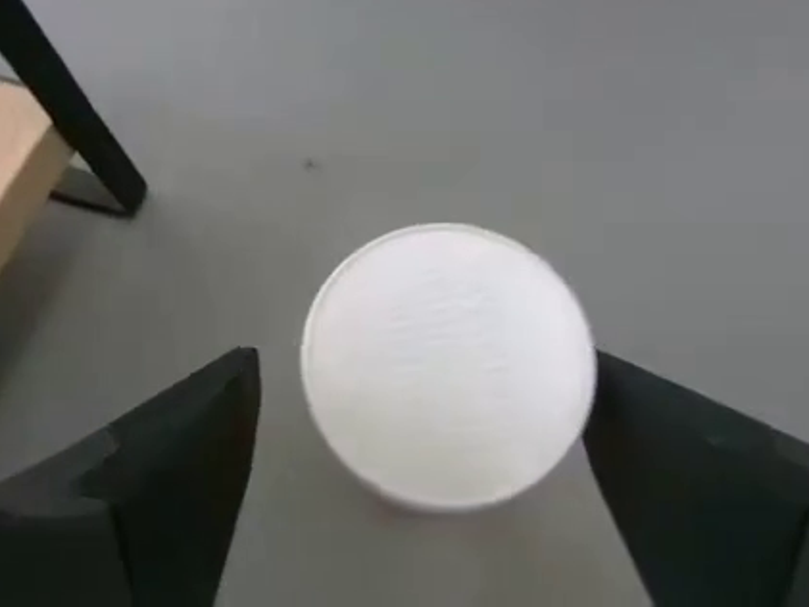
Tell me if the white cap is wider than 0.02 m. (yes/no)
yes
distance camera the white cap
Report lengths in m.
0.094 m
